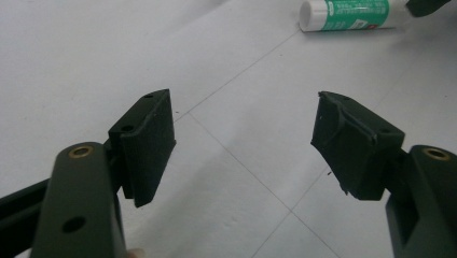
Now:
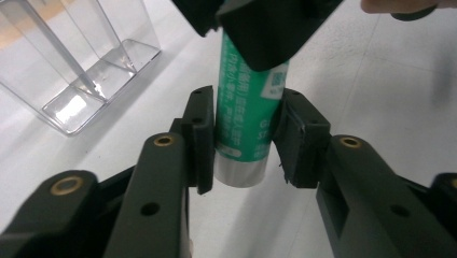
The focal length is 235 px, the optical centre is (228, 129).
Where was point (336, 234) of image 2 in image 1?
on the gripper
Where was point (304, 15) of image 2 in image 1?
moved
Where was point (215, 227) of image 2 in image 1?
[326, 73]
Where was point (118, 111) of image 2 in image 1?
out of view
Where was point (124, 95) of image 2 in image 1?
out of view
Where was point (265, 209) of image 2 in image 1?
[365, 74]
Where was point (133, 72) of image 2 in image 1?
out of view
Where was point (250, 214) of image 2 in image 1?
[353, 74]
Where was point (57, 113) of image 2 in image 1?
out of view
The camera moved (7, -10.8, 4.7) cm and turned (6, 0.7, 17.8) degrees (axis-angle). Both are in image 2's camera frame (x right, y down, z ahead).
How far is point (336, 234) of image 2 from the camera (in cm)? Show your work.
Same point in image 1: it moves with the camera, so can't triangulate
Depth ≈ 6.5 cm
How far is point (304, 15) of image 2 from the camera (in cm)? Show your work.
Same point in image 1: it moved, so can't triangulate
Depth ≈ 6.5 cm
